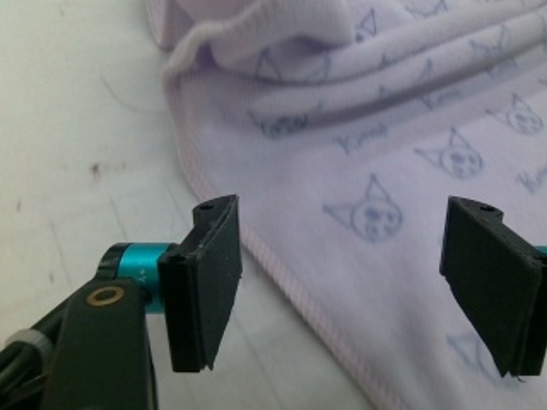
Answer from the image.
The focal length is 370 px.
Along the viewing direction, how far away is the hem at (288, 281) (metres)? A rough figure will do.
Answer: 0.12 meters.
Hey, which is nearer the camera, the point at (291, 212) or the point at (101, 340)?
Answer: The point at (101, 340).
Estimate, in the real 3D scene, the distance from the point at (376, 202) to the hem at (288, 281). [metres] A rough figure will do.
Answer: 0.04 meters.
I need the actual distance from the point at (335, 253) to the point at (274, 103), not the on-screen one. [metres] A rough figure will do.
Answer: 0.08 meters.
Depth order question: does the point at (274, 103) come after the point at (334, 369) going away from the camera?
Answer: Yes.
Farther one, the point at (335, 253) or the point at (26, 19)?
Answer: The point at (26, 19).
